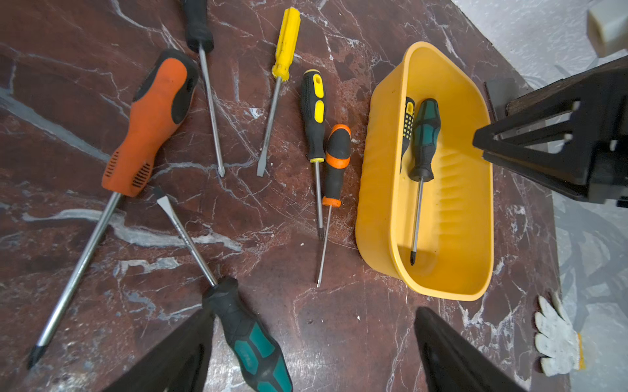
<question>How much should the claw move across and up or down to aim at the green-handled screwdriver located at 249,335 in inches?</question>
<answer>Shift it 1.7 inches to the left and 2.5 inches down.</answer>
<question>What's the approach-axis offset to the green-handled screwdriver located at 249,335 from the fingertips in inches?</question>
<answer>I'd say 1.3 inches.</answer>
